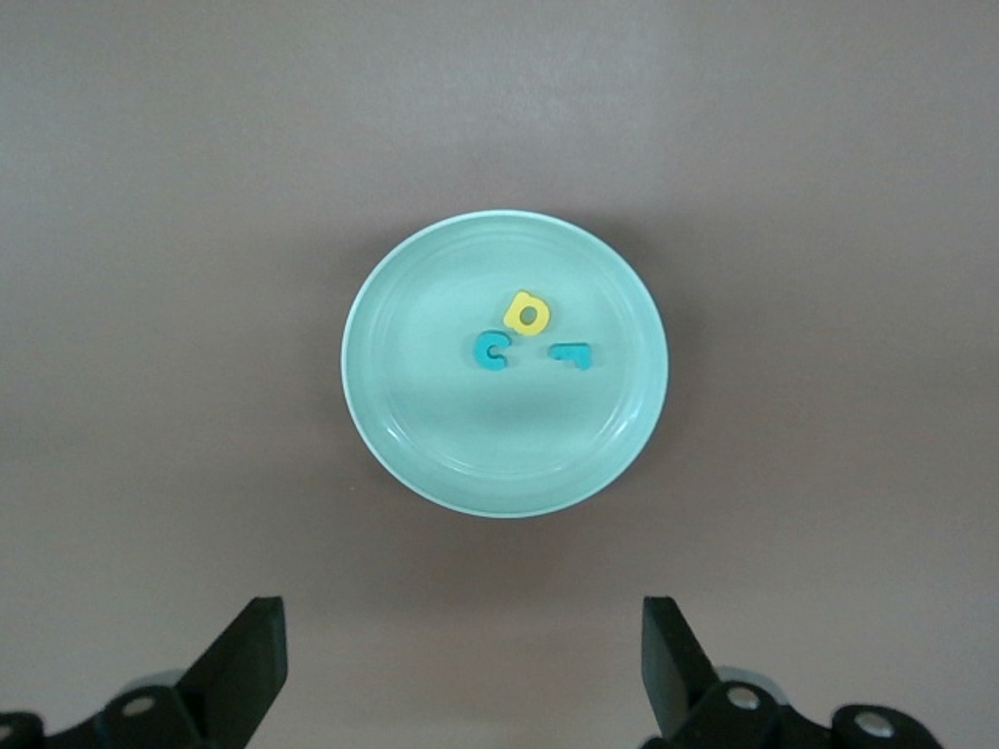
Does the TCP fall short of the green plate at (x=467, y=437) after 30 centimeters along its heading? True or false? false
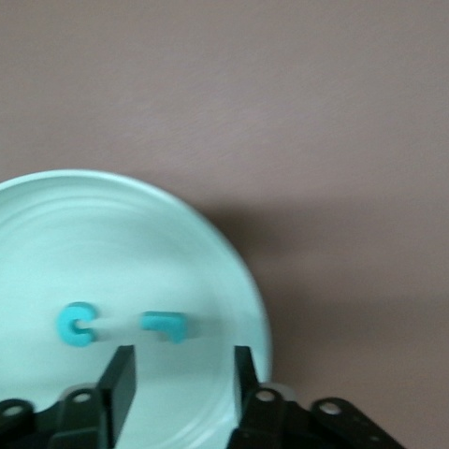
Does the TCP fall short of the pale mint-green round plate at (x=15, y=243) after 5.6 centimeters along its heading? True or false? false
